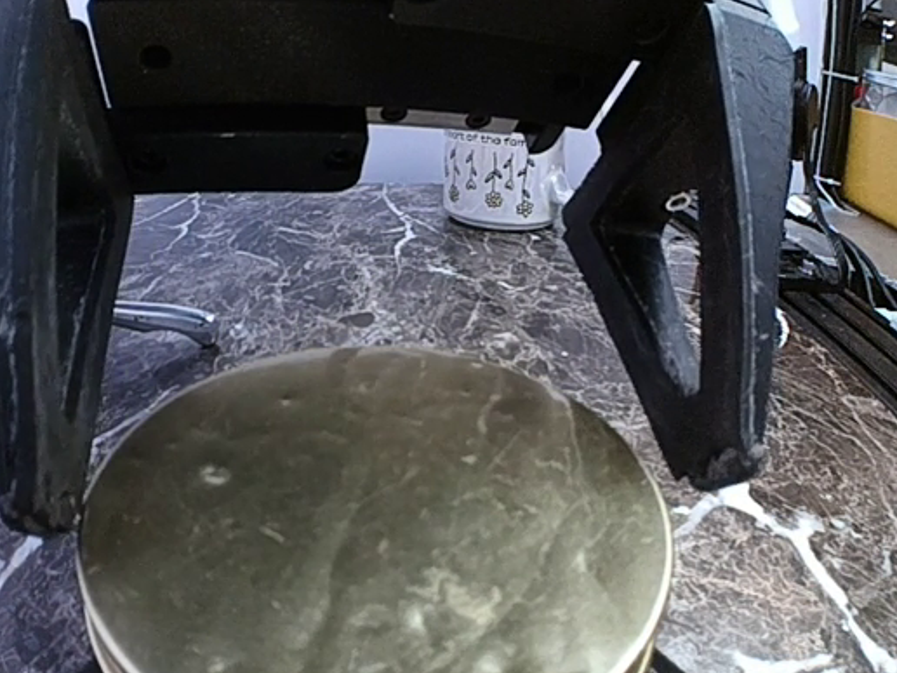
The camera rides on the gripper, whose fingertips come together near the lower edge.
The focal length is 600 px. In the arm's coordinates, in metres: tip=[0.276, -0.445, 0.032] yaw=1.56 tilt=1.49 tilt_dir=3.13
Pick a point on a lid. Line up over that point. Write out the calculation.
Lid: pixel (378, 555)
Spot straight below the gripper: (374, 670)
Gap right in the picture ≈ 0.001 m
Gap up in the picture ≈ -0.007 m, ignoring height (the point only appears above the landing spot because of the viewpoint)
Picture right, in the arm's axes = (cos(yaw), sin(yaw)) = (cos(1.56), sin(1.56)) = (0.011, 1.000)
Picture up, in the arm's axes = (-sin(yaw), cos(yaw)) = (-1.000, 0.011)
Move = gap right * picture right + gap up * picture up = 0.001 * (0.011, 1.000) + (-0.007) * (-1.000, 0.011) = (0.007, 0.001) m
Goal = tip + move = (0.276, -0.445) + (0.007, 0.001) = (0.283, -0.444) m
Distance to move = sqrt(0.007^2 + 0.001^2) = 0.007 m
Lined up already (within 0.02 m)? 0.007 < 0.02, so yes
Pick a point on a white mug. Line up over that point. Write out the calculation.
White mug: pixel (501, 186)
Spot straight below the gripper: (374, 670)
Gap right in the picture ≈ 0.090 m
Gap up in the picture ≈ 0.327 m
Picture right, in the arm's axes = (cos(yaw), sin(yaw)) = (cos(1.56), sin(1.56)) = (0.011, 1.000)
Picture up, in the arm's axes = (-sin(yaw), cos(yaw)) = (-1.000, 0.011)
Move = gap right * picture right + gap up * picture up = 0.090 * (0.011, 1.000) + 0.327 * (-1.000, 0.011) = (-0.326, 0.094) m
Goal = tip + move = (0.276, -0.445) + (-0.326, 0.094) = (-0.050, -0.351) m
Distance to move = sqrt((-0.326)^2 + 0.094^2) = 0.339 m
Lined up already (within 0.02 m)? 0.339 >= 0.02, so no
